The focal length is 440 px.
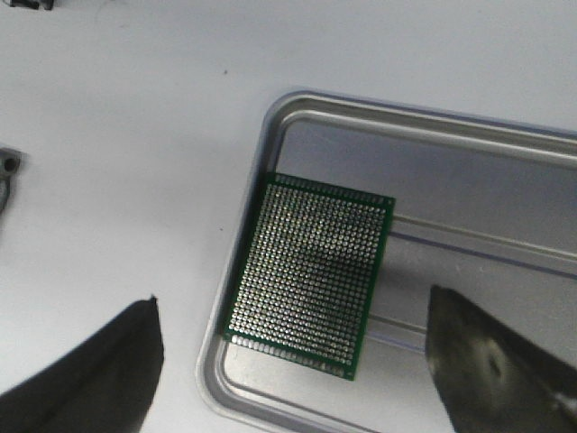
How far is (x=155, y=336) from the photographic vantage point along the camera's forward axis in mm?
110

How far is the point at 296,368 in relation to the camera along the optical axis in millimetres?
195

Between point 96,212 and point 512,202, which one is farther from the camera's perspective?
point 96,212

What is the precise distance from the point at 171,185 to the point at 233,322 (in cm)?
7.5

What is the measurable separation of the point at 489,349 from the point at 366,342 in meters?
0.11

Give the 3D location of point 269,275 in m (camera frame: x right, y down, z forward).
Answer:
(-0.008, 0.032, 0.204)

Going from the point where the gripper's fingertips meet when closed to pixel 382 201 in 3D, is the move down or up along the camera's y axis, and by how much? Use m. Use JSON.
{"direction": "up", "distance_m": 0.034}

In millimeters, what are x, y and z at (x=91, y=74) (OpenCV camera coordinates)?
(-106, -72, 244)

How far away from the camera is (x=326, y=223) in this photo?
20.4cm

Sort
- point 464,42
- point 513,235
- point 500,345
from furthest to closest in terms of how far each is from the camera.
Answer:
point 464,42
point 513,235
point 500,345

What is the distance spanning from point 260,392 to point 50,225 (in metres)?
0.14

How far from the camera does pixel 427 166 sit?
0.20 meters

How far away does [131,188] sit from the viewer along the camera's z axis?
0.23 meters

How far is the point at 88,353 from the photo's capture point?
0.284 feet

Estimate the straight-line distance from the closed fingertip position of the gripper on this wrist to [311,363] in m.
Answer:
0.09

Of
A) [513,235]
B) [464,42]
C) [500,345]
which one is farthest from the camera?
[464,42]

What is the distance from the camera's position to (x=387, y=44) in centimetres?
21.7

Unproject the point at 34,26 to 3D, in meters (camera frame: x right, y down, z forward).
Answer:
(-0.144, -0.103, 0.257)

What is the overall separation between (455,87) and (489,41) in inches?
1.06

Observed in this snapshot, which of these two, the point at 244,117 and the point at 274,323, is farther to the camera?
the point at 244,117

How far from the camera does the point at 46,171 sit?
0.782 feet

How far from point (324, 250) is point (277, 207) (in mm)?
30

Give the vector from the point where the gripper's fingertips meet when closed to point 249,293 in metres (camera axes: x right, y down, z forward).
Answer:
(-0.020, 0.008, 0.088)

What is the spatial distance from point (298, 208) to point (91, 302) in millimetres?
113

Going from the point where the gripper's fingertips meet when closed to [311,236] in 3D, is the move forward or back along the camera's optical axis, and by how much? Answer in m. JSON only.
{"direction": "forward", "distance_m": 0.087}

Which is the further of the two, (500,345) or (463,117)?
(463,117)

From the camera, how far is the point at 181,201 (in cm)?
22.2
